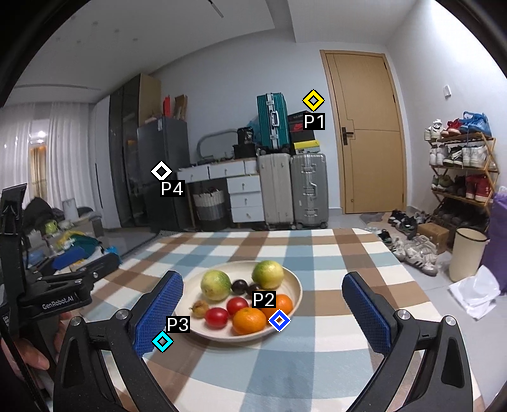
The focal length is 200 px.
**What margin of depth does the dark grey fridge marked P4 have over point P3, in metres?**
1.88

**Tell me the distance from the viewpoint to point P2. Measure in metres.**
0.22

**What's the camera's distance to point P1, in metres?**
2.02

